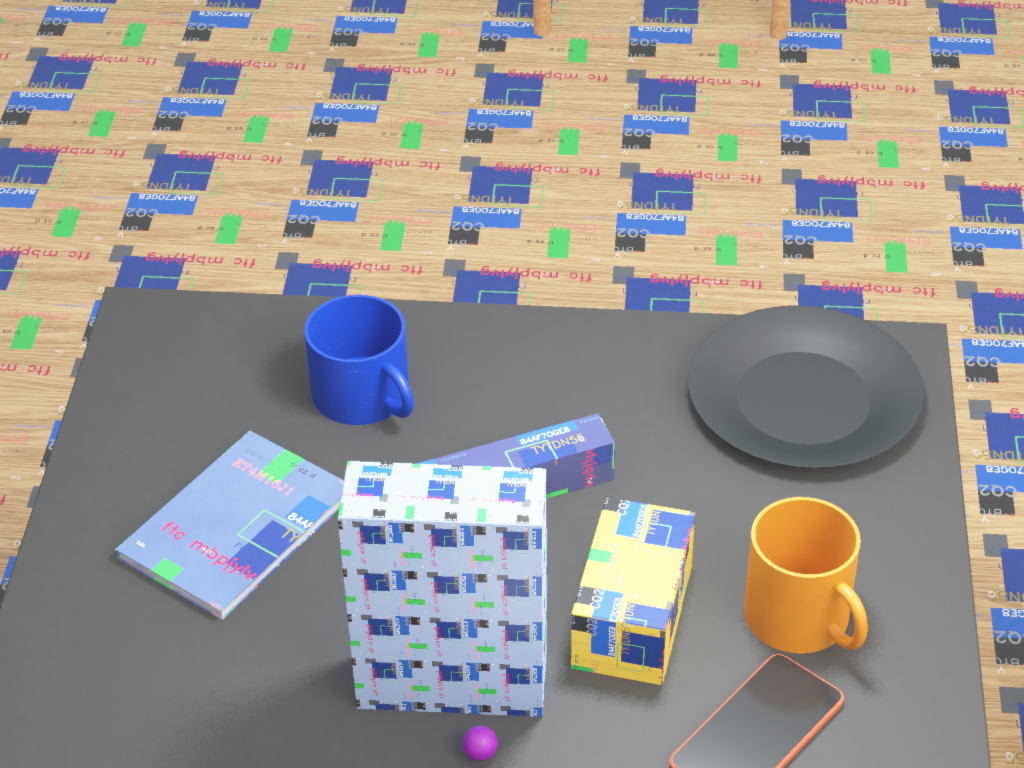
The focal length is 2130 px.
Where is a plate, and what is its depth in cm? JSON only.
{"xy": [805, 386], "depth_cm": 192.4}
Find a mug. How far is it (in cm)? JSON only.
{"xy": [358, 379], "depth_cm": 186.3}
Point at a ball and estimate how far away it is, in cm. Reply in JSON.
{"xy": [479, 743], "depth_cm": 161.7}
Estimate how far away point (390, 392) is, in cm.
189.0
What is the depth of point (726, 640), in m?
1.718
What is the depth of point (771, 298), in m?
2.968
